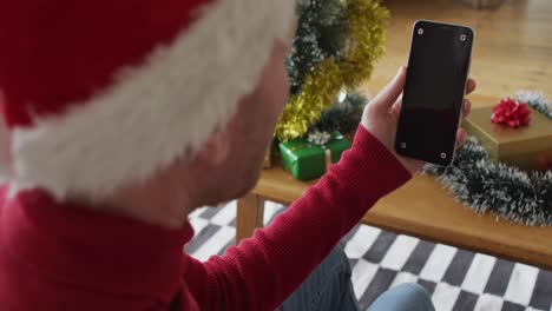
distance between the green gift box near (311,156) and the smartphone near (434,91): 24.3cm
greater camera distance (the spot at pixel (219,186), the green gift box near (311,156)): The green gift box near (311,156)
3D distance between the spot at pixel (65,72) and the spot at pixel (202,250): 119.0cm
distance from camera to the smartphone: 130.4cm
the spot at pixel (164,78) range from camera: 90.9cm
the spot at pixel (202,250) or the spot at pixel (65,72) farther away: The spot at pixel (202,250)
